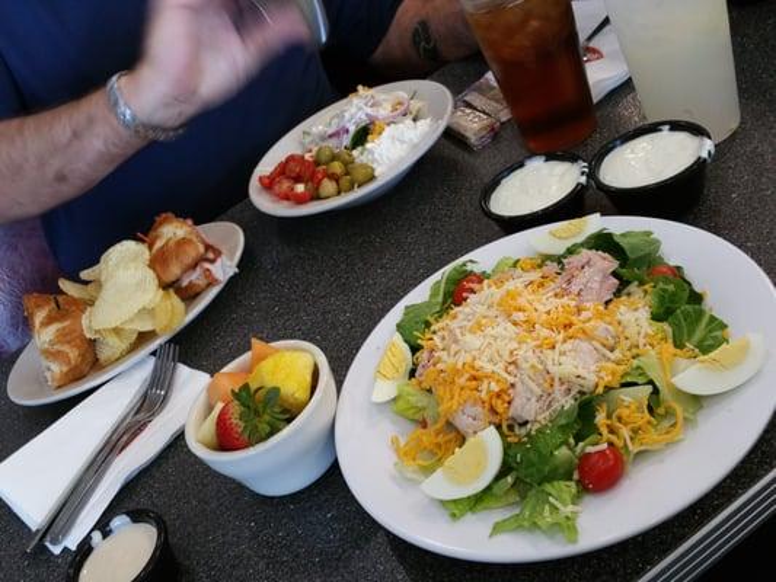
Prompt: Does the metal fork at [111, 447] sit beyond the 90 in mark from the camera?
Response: No

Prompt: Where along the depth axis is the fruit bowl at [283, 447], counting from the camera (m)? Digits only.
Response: 0.800

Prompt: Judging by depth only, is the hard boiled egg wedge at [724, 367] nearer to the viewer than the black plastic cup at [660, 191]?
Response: Yes

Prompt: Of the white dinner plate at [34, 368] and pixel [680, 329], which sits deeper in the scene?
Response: white dinner plate at [34, 368]

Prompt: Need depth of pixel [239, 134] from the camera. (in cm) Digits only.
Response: 142.1

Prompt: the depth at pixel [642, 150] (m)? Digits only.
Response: 0.926

